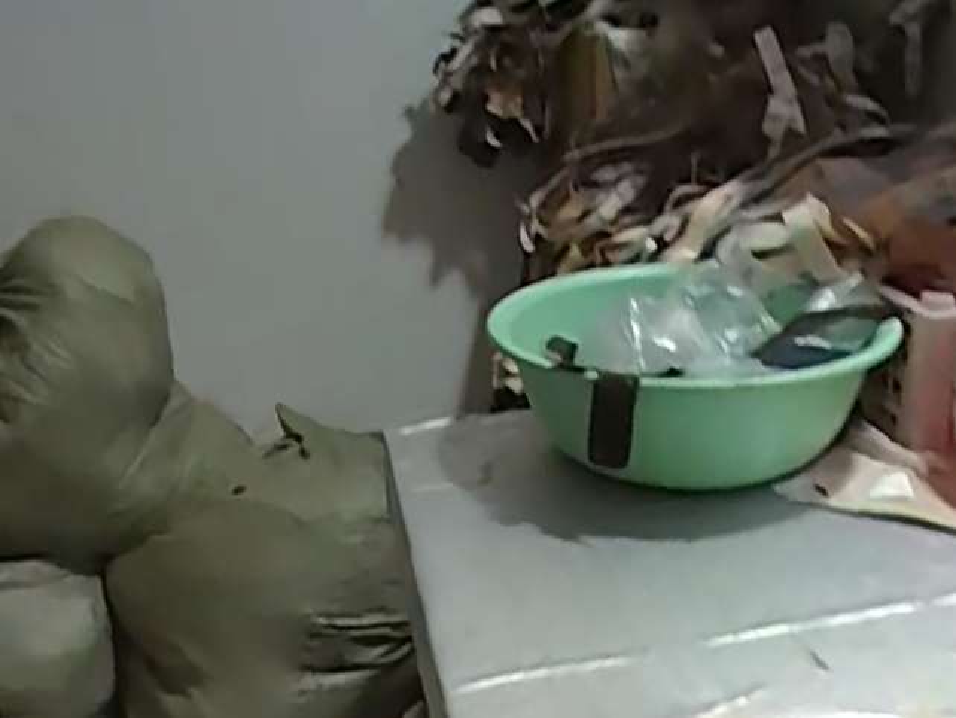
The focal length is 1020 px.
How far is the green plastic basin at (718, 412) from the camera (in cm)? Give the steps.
Endpoints: (487, 320), (851, 412)
True size ≈ 31.0 cm
Size in pixels = sqrt((851 - 487)^2 + (412 - 320)^2) = 375 px
Depth = focal length * true size / size in pixels = 1020 * 31.0 / 375 = 84.3 cm
